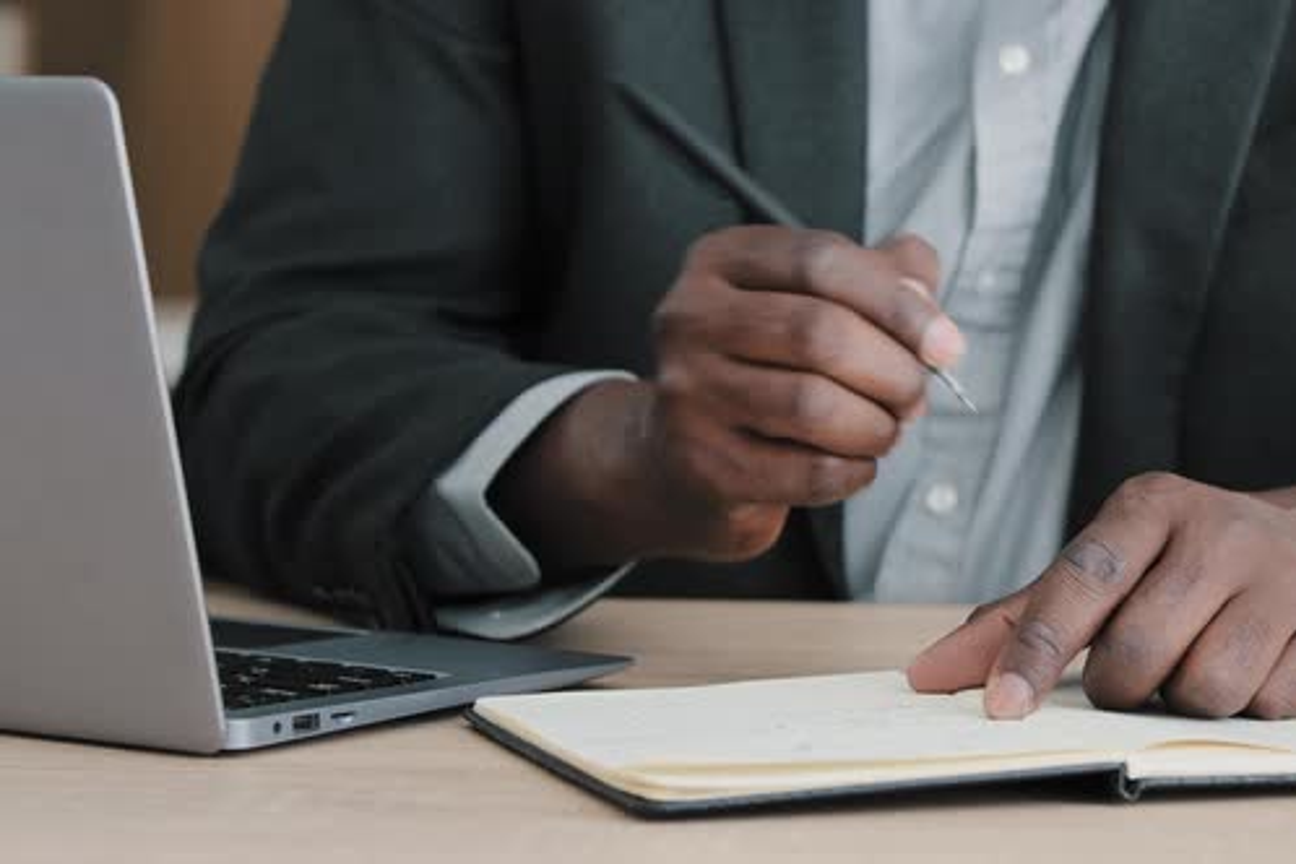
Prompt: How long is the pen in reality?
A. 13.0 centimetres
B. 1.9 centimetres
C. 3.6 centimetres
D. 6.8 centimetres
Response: A.

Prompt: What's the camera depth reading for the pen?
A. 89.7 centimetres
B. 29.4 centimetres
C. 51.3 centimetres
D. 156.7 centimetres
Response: A.

